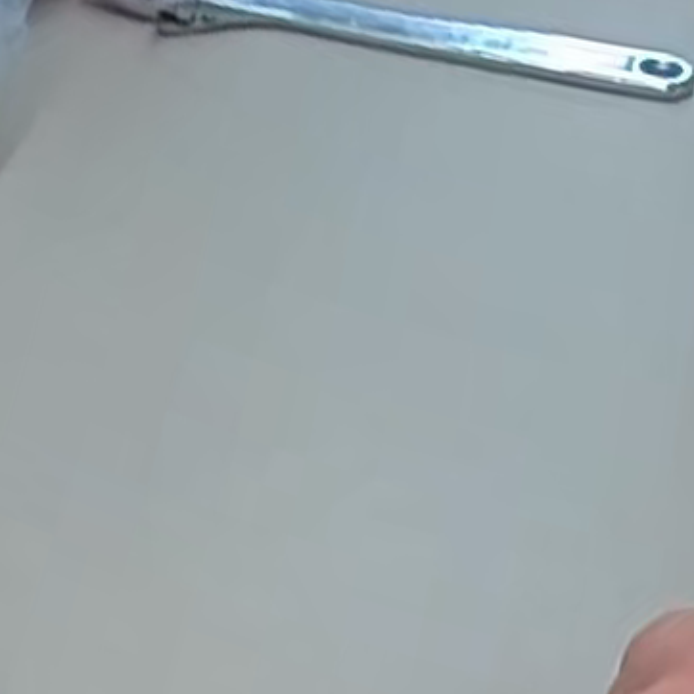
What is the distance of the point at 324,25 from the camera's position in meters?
0.554

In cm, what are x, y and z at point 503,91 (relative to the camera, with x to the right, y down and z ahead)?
(5.9, -9.6, 53.9)

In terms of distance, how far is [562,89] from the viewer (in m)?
0.535

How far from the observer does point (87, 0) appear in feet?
1.849

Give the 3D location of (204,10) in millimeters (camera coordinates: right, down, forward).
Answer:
(-55, -129, 550)

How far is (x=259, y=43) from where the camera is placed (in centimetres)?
55.4

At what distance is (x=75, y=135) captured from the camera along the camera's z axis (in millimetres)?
535

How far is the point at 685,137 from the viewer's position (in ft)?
1.698

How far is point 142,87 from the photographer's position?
54.4 cm

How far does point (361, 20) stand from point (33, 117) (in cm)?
12.9

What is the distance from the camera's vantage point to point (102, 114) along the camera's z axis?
53.9 cm

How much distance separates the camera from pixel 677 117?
52.2cm

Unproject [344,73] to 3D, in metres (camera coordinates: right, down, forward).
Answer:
(-0.001, -0.105, 0.551)
